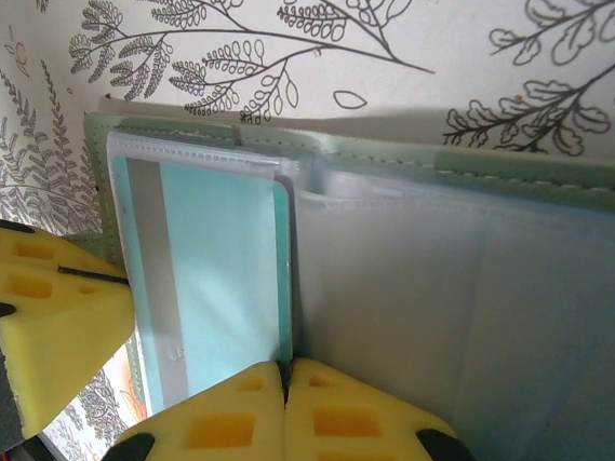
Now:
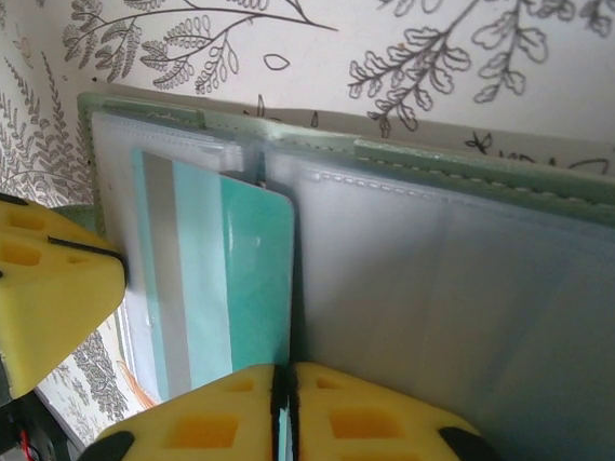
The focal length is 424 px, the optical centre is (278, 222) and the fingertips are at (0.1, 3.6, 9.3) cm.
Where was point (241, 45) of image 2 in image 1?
[304, 77]
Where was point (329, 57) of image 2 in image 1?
[420, 101]
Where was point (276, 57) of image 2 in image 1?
[349, 95]
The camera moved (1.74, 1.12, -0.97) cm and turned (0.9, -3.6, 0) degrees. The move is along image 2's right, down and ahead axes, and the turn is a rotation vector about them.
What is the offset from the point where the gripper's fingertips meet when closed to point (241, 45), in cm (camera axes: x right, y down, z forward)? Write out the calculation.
Same point in image 1: (304, 77)
Lens distortion: small
Corrected for the turn = (304, 77) rotated by (-0.9, 3.6, 0) degrees = (331, 84)
Shift in x = 331 - 241 = 90 px
Pixels from centre = 331 - 278 = 53 px
Depth = (focal length × move right - pixels from centre × move ahead) / shift = (424 × 1.74 - 53 × (-0.97)) / 90 = (737.76 - (-51.41)) / 90 = 789.17 / 90 = 8.8 cm
Right of the camera = (x - centre x) × depth / focal length = (241 - 278) × 8.8 / 424 = -0.8 cm
Down from the camera = (y - centre y) × depth / focal length = (45 - 222) × 8.8 / 424 = -3.7 cm
Offset = (right, down, depth) - fingertips = (-0.8, -3.7, 8.8) - (0.1, 3.6, 9.3) = (-0.9, -7.3, -0.5) cm
Between the fingers? no
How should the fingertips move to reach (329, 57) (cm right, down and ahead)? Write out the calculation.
Same point in image 1: (420, 101)
Lens distortion: small
Corrected for the turn = (420, 101) rotated by (-0.9, 3.6, 0) degrees = (450, 105)
Shift in x = 450 - 329 = 121 px
Pixels from centre = 450 - 278 = 172 px
Depth = (focal length × move right - pixels from centre × move ahead) / shift = (424 × 1.74 - 172 × (-0.97)) / 121 = (737.76 - (-166.84)) / 121 = 904.6 / 121 = 7.5 cm
Right of the camera = (x - centre x) × depth / focal length = (329 - 278) × 7.5 / 424 = 0.9 cm
Down from the camera = (y - centre y) × depth / focal length = (57 - 222) × 7.5 / 424 = -2.9 cm
Offset = (right, down, depth) - fingertips = (0.9, -2.9, 7.5) - (0.1, 3.6, 9.3) = (0.8, -6.5, -1.8) cm
Between the fingers? no
